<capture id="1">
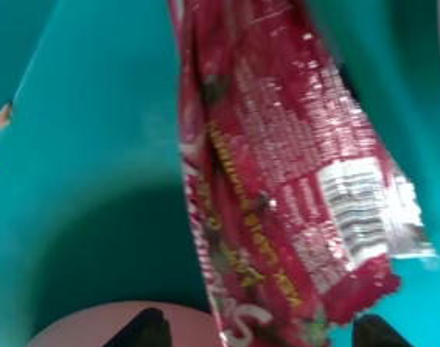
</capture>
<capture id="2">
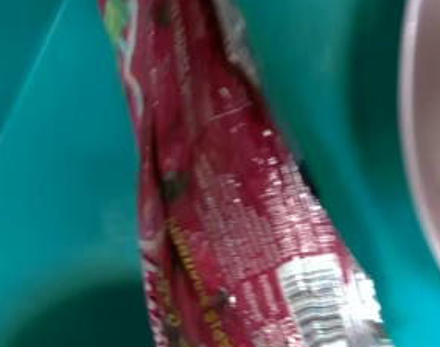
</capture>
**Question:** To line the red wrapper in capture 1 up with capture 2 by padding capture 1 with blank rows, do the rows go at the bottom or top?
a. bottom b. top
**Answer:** b.

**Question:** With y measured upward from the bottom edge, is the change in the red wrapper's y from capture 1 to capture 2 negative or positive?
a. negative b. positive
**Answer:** a.

